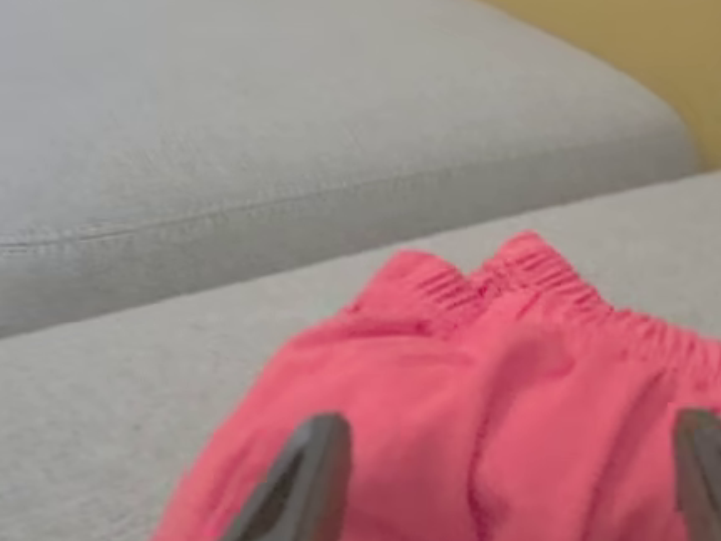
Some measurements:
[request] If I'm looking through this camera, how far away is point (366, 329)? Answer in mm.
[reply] 165 millimeters
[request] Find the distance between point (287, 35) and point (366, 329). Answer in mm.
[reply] 508 millimeters
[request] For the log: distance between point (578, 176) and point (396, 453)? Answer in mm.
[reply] 474 millimeters
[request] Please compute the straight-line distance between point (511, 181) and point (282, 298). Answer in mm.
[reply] 266 millimeters
